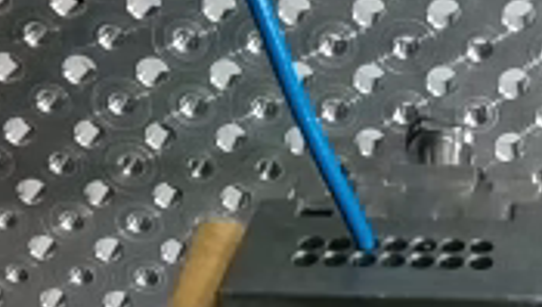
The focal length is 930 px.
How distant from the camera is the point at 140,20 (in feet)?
0.848

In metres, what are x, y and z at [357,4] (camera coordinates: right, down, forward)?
(0.023, -0.039, 0.245)

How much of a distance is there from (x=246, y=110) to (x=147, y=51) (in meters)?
0.031

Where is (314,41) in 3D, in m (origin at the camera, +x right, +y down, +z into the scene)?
(0.012, -0.030, 0.253)

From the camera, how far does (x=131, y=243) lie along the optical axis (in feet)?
0.970

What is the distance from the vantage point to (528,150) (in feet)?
0.845

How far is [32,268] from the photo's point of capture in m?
0.306

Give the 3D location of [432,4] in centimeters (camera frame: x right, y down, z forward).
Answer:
(4.2, -3.9, 24.2)

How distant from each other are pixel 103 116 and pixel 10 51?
3.0cm

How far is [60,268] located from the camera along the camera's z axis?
30.5 cm

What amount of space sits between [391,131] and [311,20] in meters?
0.040

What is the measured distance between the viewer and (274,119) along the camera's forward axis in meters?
0.267

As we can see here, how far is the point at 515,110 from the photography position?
0.828 feet

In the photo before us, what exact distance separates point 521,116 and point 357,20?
5.3 centimetres

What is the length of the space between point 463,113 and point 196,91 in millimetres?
75

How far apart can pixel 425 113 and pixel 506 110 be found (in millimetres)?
23

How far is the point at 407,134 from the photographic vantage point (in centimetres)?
26.1

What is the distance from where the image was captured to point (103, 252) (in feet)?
0.986
